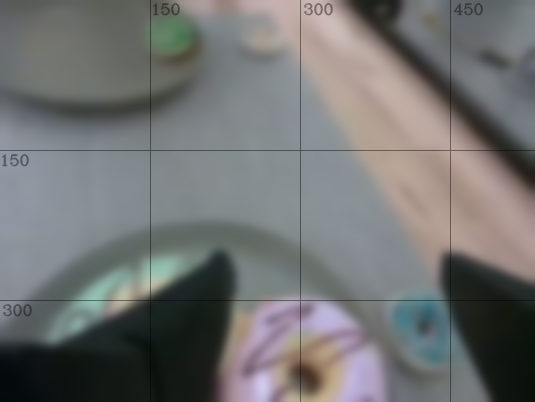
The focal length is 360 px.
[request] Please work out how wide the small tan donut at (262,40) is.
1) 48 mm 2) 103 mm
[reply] 1
